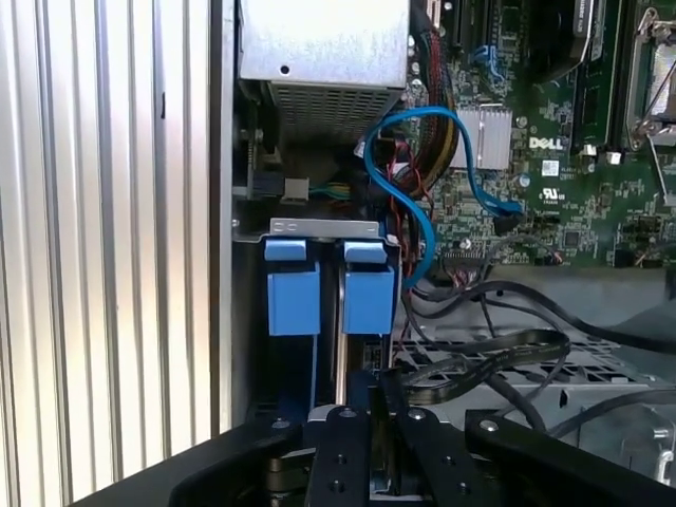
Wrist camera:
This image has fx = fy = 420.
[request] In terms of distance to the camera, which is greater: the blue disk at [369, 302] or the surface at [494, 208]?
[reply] surface at [494, 208]
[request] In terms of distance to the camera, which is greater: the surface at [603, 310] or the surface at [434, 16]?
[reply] surface at [603, 310]
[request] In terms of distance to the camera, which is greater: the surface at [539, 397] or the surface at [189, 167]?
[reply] surface at [189, 167]
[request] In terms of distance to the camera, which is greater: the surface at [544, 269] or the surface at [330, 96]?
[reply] surface at [544, 269]
